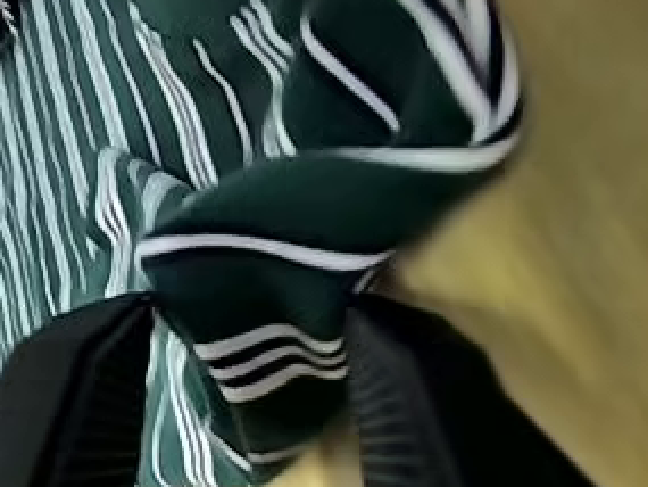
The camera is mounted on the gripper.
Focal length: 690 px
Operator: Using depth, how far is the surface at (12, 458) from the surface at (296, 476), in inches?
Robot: 3.6 in.
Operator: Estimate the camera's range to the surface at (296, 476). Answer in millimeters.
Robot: 142 mm.
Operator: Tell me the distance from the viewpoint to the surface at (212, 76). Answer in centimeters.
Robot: 15.6 cm.
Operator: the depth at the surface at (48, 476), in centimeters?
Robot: 5.7 cm.
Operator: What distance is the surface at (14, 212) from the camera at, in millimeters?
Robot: 289 mm.
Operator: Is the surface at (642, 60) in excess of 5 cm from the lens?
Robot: Yes.
